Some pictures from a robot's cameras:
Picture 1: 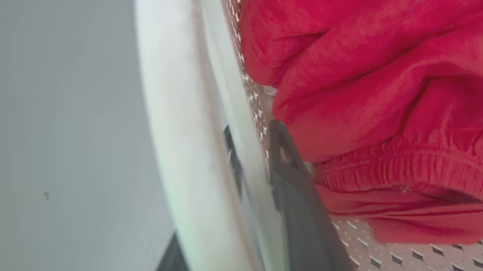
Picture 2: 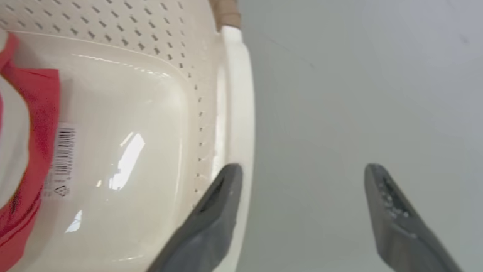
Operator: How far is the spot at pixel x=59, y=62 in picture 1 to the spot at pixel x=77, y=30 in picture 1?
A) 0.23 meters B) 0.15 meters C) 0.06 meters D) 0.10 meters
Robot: C) 0.06 meters
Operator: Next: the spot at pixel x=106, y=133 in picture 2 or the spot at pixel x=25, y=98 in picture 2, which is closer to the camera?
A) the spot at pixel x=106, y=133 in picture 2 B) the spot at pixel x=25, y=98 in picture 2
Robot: B) the spot at pixel x=25, y=98 in picture 2
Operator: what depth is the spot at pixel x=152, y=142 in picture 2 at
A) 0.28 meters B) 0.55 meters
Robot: A) 0.28 meters
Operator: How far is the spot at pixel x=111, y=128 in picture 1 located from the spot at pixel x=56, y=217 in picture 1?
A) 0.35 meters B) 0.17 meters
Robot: B) 0.17 meters
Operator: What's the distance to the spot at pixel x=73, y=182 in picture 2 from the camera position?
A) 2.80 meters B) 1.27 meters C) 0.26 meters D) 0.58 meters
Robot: C) 0.26 meters
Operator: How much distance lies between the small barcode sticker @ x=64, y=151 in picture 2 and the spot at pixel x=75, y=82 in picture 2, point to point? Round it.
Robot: 0.05 meters
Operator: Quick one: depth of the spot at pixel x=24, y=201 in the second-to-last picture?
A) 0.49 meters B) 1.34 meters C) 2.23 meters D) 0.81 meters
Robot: A) 0.49 meters
